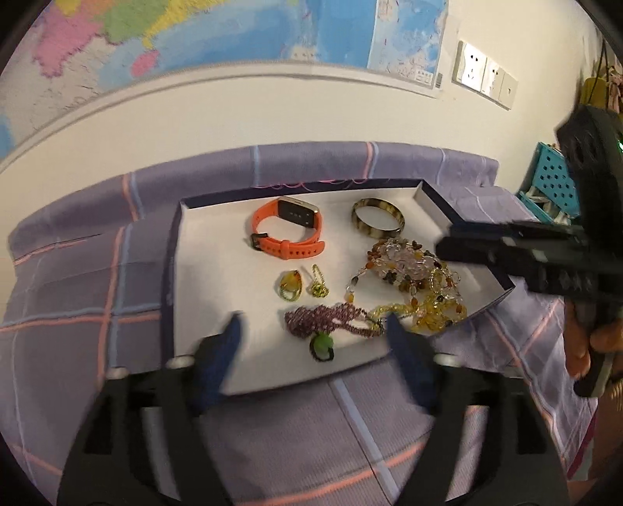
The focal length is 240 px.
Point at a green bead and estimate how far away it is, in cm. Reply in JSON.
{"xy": [322, 343], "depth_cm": 15.3}
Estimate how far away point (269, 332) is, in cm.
16.2
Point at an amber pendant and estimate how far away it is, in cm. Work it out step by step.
Pixel: (290, 286)
Edges: (290, 270), (290, 301)
Size in the image = 301 - 270 = 31 px
Real size ≈ 2.5 cm
Distance = focal length × real size / size in the image = 240 × 2.5 / 31 = 19.4 cm
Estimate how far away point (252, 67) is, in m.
0.209
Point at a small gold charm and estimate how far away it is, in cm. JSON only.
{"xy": [319, 287], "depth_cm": 18.9}
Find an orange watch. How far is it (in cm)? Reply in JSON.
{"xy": [287, 229], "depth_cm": 23.6}
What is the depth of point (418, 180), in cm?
28.7
